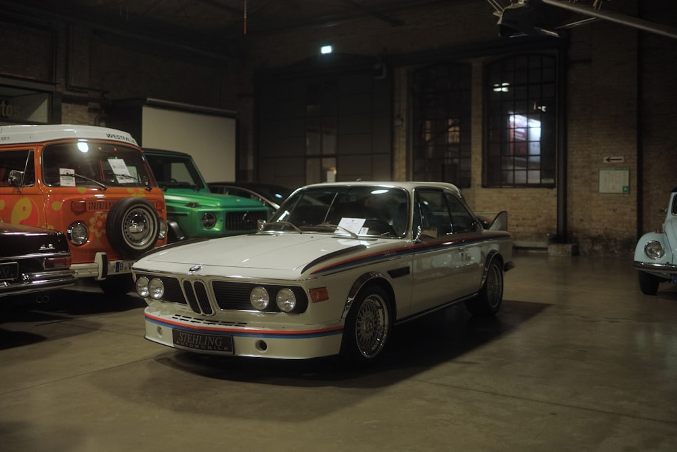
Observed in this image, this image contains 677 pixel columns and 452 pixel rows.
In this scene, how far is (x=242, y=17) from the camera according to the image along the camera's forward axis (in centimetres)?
1922

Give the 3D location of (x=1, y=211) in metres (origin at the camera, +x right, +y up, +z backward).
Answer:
(-3.93, 0.17, -7.38)

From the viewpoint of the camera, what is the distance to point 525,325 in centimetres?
656

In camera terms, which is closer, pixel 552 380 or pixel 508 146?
pixel 552 380

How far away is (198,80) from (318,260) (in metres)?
17.0

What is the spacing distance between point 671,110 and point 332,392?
1329 centimetres

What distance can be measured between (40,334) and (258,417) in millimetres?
3415

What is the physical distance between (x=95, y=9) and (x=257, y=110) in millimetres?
5996

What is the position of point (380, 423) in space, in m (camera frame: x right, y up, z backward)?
(0.25, -1.14, -3.67)

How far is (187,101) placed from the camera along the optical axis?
1969 centimetres

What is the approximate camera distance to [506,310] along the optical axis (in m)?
7.50

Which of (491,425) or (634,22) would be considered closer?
(491,425)

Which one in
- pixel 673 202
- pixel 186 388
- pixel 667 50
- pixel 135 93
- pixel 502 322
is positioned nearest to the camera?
pixel 186 388

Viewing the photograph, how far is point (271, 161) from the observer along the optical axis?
20.5 meters

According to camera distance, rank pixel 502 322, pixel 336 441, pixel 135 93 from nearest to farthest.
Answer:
1. pixel 336 441
2. pixel 502 322
3. pixel 135 93

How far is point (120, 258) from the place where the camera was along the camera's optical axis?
7.34 metres

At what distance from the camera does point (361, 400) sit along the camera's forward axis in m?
4.09

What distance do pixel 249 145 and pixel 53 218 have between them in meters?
14.2

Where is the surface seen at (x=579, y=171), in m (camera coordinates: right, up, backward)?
(5.93, 1.33, -15.59)

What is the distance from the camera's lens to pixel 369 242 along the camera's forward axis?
5098mm

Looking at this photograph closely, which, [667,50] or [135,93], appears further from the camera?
[135,93]

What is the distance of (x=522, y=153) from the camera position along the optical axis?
16500mm

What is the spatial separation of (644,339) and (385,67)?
13.4 metres
